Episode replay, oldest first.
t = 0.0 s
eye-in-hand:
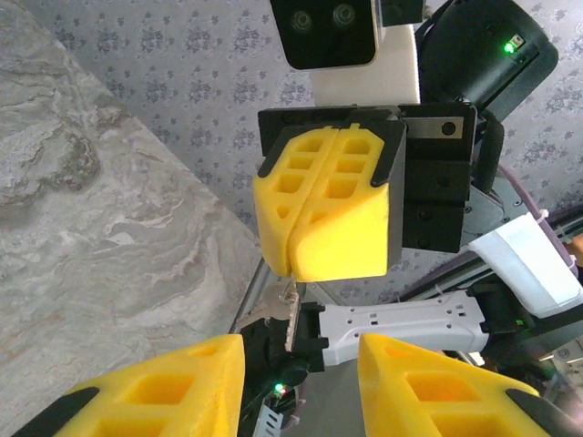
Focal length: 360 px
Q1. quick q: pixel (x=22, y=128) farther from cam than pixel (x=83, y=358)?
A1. yes

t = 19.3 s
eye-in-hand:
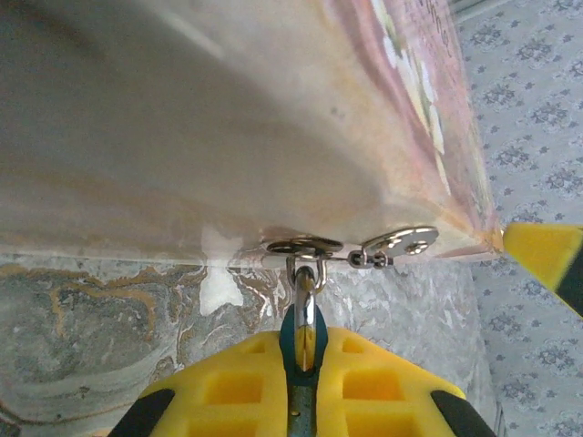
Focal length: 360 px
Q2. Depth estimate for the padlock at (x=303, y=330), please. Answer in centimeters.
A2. 7.8

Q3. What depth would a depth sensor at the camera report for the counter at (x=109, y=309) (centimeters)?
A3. 9.6

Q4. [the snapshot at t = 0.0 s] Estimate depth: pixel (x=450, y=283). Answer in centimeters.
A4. 70.1

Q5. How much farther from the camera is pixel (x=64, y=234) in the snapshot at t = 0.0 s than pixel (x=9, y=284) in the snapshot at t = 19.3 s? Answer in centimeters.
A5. 34.5

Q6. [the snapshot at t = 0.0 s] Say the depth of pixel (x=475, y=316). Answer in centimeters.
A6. 41.6

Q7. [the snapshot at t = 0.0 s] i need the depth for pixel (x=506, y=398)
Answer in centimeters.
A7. 6.0

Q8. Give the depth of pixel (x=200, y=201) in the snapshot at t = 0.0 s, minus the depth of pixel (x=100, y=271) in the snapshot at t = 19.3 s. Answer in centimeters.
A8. 55.3

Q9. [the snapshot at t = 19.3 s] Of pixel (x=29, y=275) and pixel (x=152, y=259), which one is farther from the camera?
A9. pixel (x=152, y=259)

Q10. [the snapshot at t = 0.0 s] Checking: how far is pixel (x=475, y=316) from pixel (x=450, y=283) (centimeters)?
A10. 30.1

